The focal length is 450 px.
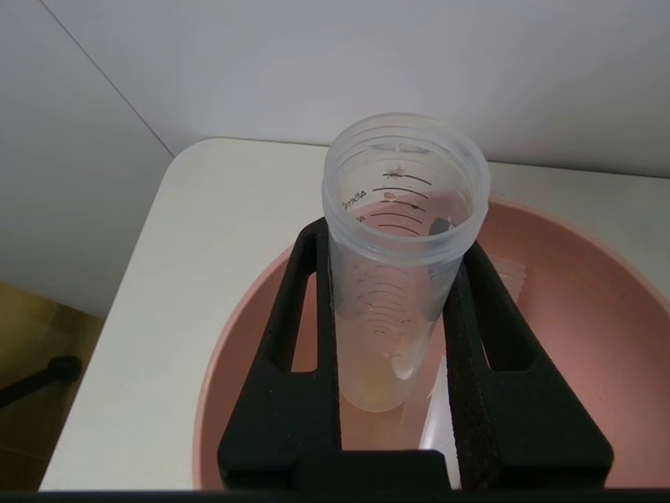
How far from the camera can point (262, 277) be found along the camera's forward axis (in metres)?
0.15

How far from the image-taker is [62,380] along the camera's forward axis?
40.82 inches

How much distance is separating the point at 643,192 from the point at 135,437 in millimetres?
276

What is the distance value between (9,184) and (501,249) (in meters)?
0.38

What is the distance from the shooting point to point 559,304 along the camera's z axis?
16.4 centimetres

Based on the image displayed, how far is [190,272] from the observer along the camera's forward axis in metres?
0.24

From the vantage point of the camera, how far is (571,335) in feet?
0.54

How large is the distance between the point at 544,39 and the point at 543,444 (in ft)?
0.51

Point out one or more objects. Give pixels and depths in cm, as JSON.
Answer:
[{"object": "pink bowl", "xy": [638, 314], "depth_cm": 13.5}]

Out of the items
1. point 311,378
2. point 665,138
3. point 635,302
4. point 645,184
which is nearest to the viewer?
point 311,378

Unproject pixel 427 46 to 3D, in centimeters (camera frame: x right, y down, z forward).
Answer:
(3.7, -8.3, 17.9)

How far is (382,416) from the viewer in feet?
0.63

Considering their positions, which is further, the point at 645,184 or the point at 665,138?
the point at 645,184

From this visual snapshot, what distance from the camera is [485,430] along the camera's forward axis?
70mm

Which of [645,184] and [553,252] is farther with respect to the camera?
[645,184]

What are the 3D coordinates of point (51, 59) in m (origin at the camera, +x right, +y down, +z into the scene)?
(-0.141, -0.096, 0.225)

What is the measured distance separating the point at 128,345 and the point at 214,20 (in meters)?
0.16

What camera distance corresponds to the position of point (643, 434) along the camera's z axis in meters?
0.14
